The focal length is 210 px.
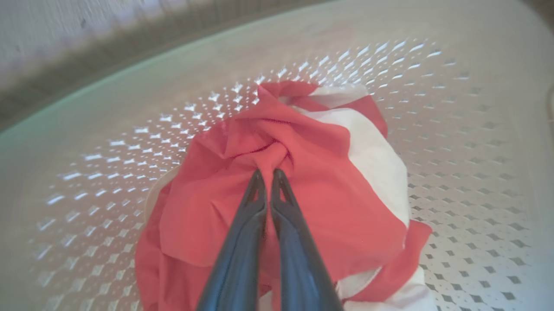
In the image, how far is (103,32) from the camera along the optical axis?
0.209 m

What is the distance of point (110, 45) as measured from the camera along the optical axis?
21.0 centimetres

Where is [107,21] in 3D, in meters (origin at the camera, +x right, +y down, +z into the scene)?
(-0.172, -0.132, 0.210)

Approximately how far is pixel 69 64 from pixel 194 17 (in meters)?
0.134

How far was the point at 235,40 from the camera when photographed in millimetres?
235

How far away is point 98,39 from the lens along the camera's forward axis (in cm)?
20.8

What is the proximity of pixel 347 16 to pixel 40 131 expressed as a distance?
1.184 ft

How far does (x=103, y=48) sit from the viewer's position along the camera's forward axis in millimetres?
209

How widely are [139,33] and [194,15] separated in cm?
6.1

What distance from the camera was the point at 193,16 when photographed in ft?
0.746

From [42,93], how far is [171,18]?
0.147 m

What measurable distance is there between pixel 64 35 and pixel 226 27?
0.532ft

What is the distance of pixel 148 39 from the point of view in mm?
218

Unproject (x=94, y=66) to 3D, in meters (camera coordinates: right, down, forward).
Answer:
(-0.181, -0.083, 0.206)

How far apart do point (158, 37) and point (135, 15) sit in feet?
0.108

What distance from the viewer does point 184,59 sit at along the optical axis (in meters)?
0.221

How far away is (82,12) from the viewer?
0.675 feet

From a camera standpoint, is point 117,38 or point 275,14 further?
point 275,14

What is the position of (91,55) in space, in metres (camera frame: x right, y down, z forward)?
(-0.185, -0.095, 0.207)
